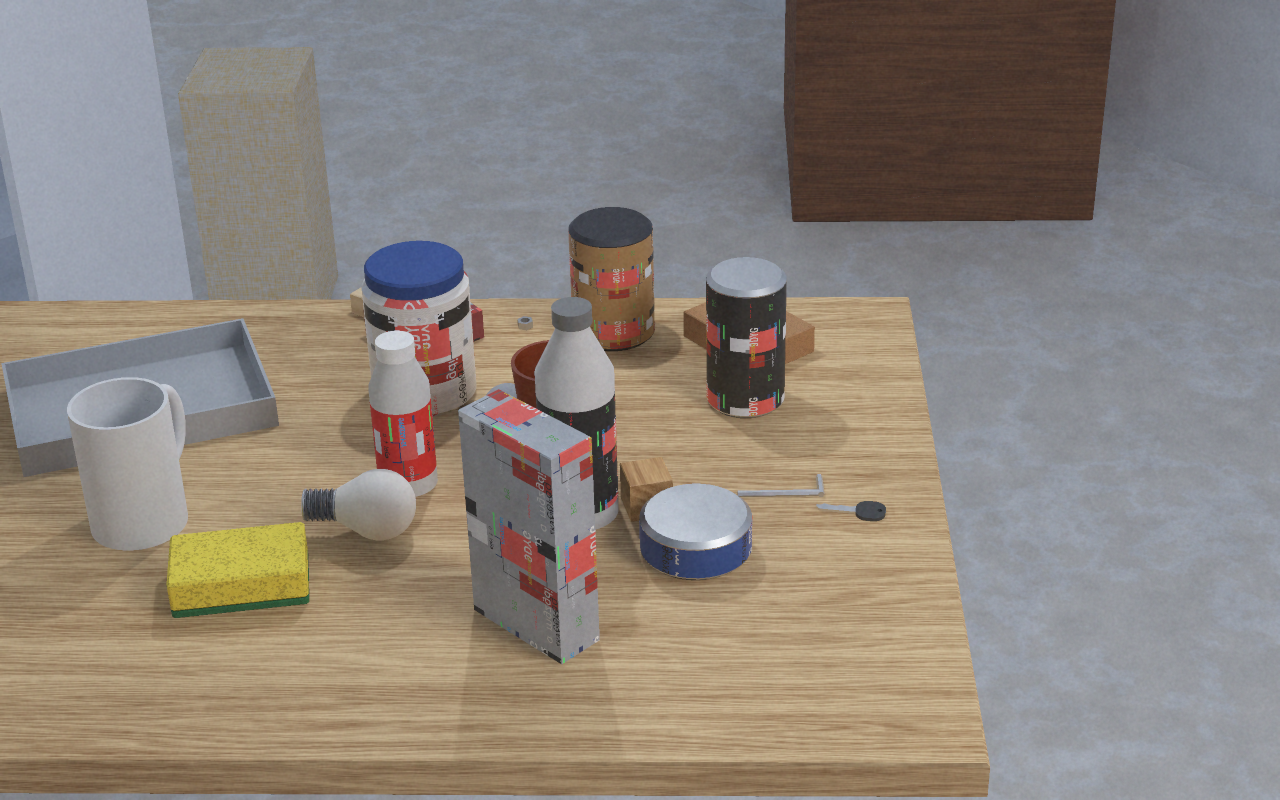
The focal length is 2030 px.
(1) Is it the case that the box at (531, 524) lies farther from the camera than the jar at (425, 310)? Return a boolean.
Solution: false
(2) Is it the case that the spot at (497, 568) lies farther from the camera than the can at (614, 274)? Return a boolean.
Solution: false
(3) Is it the case that the spot at (1263, 176) lies farther from the camera than the bulb at (365, 504)? Return a boolean.
Solution: true
